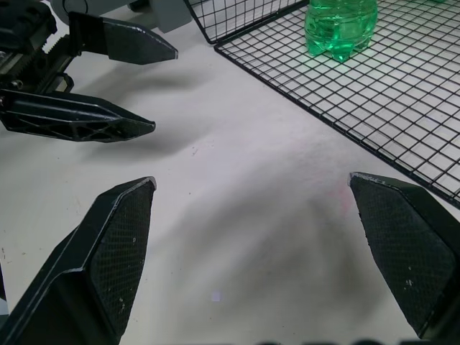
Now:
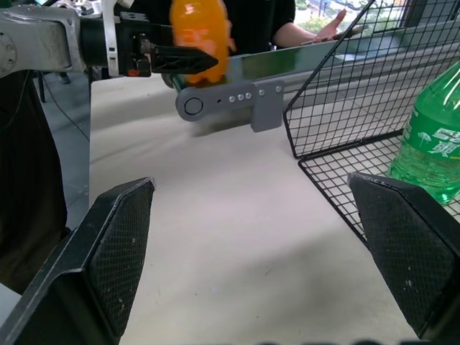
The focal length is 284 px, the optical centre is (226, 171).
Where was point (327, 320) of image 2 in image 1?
[263, 174]
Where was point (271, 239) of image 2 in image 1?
[194, 122]
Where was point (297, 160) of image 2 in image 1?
[213, 45]
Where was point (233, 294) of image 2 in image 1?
[160, 181]
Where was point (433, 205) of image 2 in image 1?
on the gripper
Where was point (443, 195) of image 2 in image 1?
[360, 31]
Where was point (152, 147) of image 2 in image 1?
hidden
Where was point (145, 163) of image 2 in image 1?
hidden
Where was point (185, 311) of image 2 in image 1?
hidden
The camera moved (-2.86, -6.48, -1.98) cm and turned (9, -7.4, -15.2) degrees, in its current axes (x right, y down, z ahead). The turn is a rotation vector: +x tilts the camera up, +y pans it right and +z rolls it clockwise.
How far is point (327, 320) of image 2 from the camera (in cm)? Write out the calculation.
Same point in image 1: (263, 174)
Lens distortion: small
With the camera's turn undone = (263, 174) rotated by (-9, 7.4, 15.2) degrees = (294, 234)
Shift in y = 234 - 320 = -86 px
Pixels from centre = 234 - 171 = 63 px
Depth = (focal length * move down - pixels from centre * move ahead) / shift = (284 * (-6.48) - 63 * (-1.98)) / (-86) = (-1840.32 - (-124.74)) / (-86) = -1715.58 / (-86) = 19.9 cm
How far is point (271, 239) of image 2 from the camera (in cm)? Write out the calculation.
Same point in image 1: (194, 122)
Lens distortion: small
With the camera's turn undone = (194, 122) rotated by (-9, 7.4, 15.2) degrees = (239, 165)
Shift in y = 165 - 239 = -74 px
Pixels from centre = 165 - 171 = -6 px
Depth = (focal length * move down - pixels from centre * move ahead) / shift = (284 * (-6.48) - (-6) * (-1.98)) / (-74) = (-1840.32 - 11.88) / (-74) = -1852.2 / (-74) = 25.0 cm
